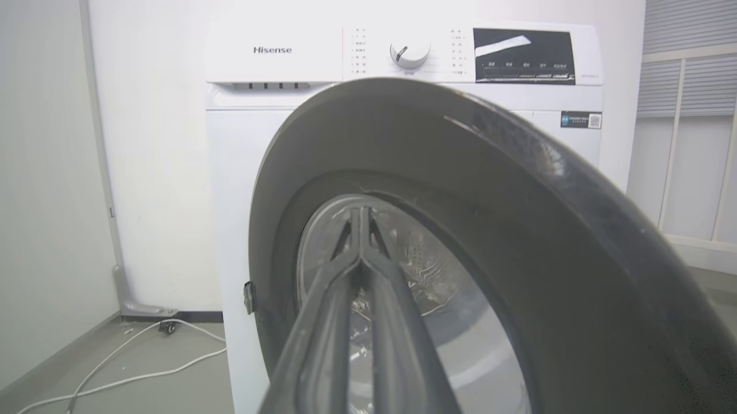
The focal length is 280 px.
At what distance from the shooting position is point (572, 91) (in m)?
0.42

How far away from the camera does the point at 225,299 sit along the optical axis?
46.5cm

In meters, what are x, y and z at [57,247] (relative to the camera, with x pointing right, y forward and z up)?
(-0.968, 0.846, -0.151)

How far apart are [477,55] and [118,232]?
52.84 inches

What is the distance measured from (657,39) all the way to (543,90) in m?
1.62

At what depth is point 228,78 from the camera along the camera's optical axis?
0.40 m

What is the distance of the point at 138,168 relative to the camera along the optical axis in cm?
102.1

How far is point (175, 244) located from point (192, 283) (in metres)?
0.17

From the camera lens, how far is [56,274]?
2.773ft

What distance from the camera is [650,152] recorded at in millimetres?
1395

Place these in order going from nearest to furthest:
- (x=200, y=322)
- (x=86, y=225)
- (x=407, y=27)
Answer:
(x=407, y=27) < (x=86, y=225) < (x=200, y=322)

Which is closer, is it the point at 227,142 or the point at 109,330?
the point at 227,142

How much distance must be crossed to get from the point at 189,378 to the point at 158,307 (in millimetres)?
403

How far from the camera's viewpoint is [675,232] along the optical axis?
1.38 meters

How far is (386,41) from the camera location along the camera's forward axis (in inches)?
16.06

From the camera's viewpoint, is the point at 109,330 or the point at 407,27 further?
the point at 109,330

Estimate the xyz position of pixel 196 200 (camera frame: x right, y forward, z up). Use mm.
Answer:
(-630, 1050, -6)

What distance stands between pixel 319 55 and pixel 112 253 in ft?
3.92

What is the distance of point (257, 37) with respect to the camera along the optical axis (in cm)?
40.1

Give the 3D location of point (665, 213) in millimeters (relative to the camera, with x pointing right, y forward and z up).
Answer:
(1552, 1395, -70)

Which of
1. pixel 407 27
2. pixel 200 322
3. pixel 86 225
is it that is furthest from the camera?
pixel 200 322

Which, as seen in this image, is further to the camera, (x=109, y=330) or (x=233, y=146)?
(x=109, y=330)

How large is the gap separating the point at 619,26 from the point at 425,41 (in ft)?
3.49
